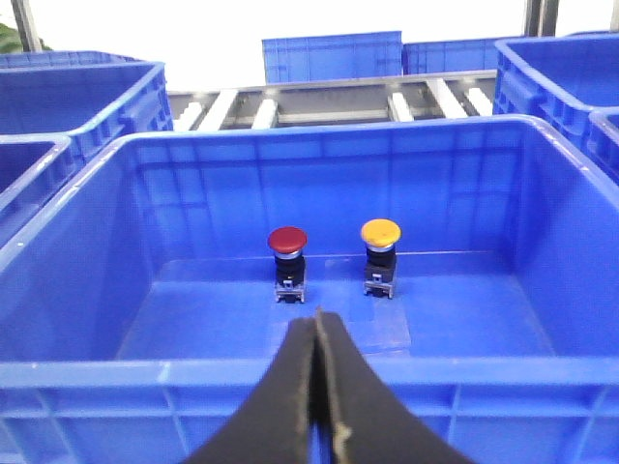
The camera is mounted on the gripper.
the spot at pixel x=553, y=446 z-depth - 23.9 centimetres
depth at the spot at pixel x=300, y=239 - 45.6 centimetres
viewer distance to the spot at pixel x=311, y=371 - 8.9 centimetres
point-to-point distance the spot at pixel x=115, y=190–the spot at pixel x=166, y=292 - 12.3 centimetres
measured distance the spot at pixel x=553, y=446 to the spot at pixel x=353, y=443 - 22.4 centimetres
spatial distance the spot at pixel x=555, y=159 to the spot at pixel x=311, y=371 - 37.9 centimetres
